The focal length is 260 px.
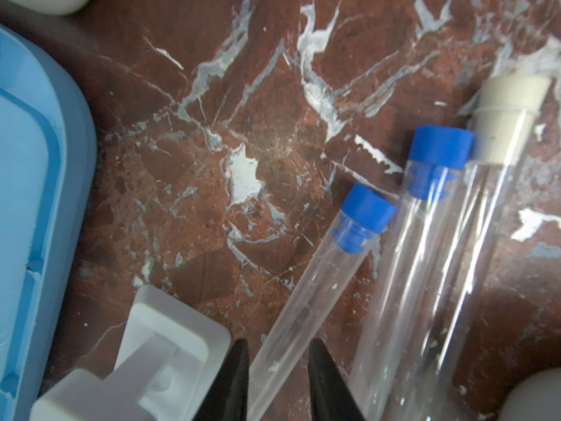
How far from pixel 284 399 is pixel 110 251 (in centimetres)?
10.2

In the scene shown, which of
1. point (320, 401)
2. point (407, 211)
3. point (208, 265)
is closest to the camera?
point (320, 401)

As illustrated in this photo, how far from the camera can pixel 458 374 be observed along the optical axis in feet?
0.325

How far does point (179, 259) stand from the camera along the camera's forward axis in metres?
0.115

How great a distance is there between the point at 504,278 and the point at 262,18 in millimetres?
120

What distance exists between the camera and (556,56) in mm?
76

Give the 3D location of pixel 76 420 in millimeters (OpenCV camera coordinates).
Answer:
(-58, 56, 74)

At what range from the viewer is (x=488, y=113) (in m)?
0.075

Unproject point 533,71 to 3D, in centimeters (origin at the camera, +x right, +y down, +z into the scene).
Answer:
(7.7, -4.0, 7.8)

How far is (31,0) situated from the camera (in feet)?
0.288

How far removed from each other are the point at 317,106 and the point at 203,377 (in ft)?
0.366

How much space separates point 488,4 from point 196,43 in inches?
3.81

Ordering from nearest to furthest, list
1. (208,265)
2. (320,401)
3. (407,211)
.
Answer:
(320,401) → (407,211) → (208,265)

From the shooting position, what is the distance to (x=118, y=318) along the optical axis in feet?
0.421

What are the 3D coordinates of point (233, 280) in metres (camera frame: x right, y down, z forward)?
(-0.020, 0.028, 0.112)

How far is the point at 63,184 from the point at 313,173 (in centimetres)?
9.6

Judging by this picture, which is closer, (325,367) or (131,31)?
(325,367)

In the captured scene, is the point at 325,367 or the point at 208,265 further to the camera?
the point at 208,265

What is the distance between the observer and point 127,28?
4.00 inches

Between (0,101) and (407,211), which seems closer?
(407,211)

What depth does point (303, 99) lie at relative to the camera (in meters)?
0.093

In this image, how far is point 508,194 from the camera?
0.085m

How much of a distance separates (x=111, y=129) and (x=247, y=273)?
0.271ft
